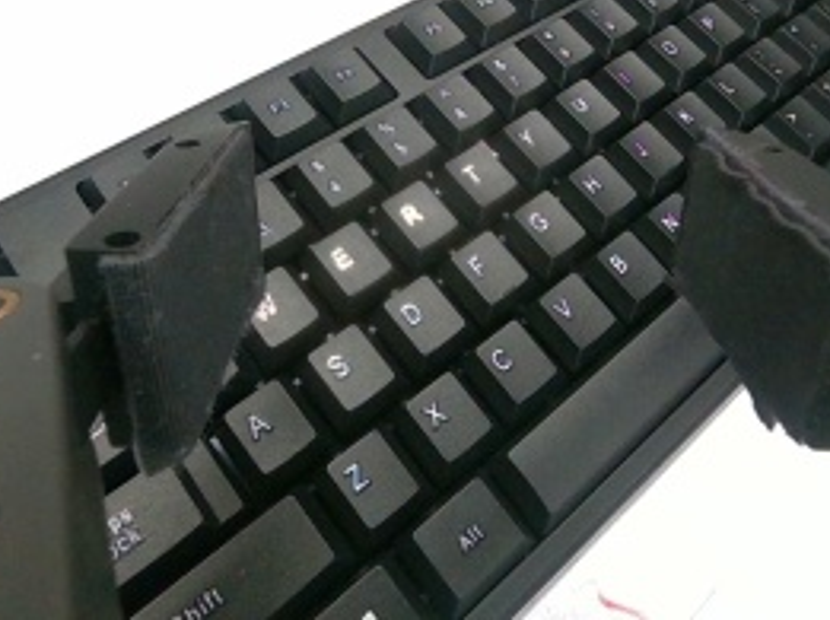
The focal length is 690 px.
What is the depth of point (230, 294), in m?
0.100
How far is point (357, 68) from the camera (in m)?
0.170
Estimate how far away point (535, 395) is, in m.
0.142
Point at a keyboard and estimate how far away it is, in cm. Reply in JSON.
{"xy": [481, 373], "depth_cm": 14.2}
